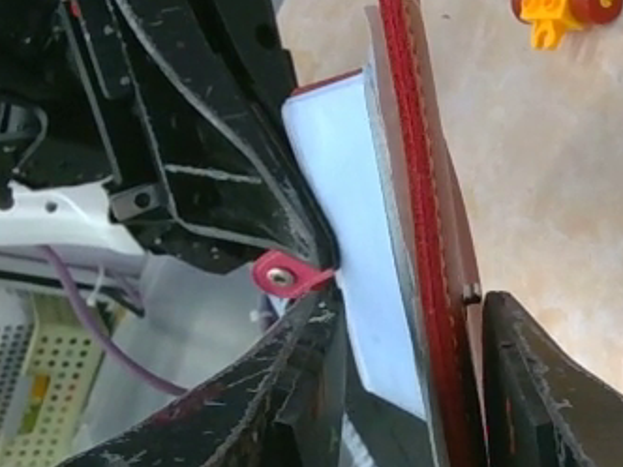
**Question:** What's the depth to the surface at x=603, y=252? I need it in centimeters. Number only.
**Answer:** 38.6

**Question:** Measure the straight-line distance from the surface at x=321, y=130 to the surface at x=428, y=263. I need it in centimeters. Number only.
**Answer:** 10.9

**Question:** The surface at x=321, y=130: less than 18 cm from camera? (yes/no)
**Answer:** no

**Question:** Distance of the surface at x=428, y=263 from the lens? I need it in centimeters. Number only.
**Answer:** 13.1

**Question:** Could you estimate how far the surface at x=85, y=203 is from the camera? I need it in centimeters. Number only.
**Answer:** 51.3

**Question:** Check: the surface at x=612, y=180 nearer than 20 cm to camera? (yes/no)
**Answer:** no

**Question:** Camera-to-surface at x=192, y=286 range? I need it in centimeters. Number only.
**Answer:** 81.1

